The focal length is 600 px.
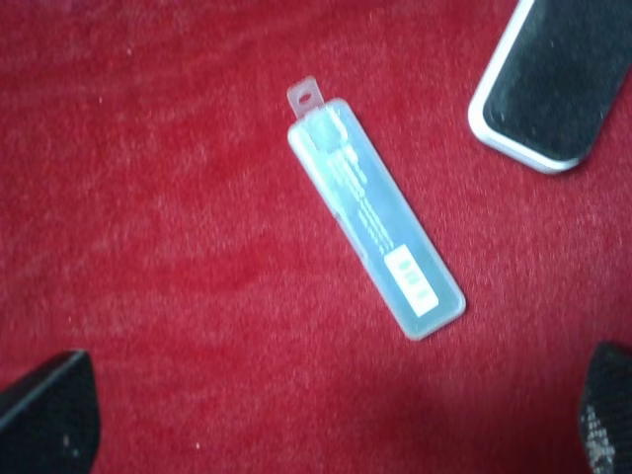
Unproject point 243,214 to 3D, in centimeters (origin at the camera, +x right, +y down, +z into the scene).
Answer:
(-4.2, -1.4, 32.3)

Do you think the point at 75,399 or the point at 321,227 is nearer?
the point at 75,399

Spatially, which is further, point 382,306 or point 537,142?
point 382,306

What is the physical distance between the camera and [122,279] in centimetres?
32.4

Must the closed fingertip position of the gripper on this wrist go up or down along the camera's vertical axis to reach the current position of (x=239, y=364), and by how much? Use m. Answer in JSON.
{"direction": "down", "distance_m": 0.037}

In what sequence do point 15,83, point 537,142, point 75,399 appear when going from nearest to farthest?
point 75,399 → point 537,142 → point 15,83

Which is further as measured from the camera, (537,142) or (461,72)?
(461,72)

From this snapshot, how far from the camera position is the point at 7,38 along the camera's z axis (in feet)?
1.049

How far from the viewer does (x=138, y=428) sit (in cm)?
32.6

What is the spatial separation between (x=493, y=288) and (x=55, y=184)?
0.241m

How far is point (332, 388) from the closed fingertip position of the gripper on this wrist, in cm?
20.9

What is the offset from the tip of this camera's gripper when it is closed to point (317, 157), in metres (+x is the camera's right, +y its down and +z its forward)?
(-0.006, -0.073, 0.184)

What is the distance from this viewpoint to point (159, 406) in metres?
0.326

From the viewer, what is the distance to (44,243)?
1.059 ft

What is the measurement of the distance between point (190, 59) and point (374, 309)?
6.55 inches

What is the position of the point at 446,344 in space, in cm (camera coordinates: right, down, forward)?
(6.8, 5.6, 32.6)

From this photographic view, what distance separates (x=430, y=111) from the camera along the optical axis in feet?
1.055

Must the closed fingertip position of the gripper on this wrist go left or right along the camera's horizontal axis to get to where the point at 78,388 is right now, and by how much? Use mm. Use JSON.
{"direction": "left", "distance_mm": 50}

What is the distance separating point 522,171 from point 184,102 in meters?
0.185

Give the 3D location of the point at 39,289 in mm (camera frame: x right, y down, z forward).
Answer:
(-151, 26, 324)

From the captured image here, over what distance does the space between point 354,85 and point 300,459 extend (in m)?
0.204

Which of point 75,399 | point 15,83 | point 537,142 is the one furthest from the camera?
point 15,83

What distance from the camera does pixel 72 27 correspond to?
0.320 metres

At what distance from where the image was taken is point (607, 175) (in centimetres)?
32.4

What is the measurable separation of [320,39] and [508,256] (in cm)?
15.3

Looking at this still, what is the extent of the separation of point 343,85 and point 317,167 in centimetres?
4.9

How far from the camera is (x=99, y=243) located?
1.060 feet
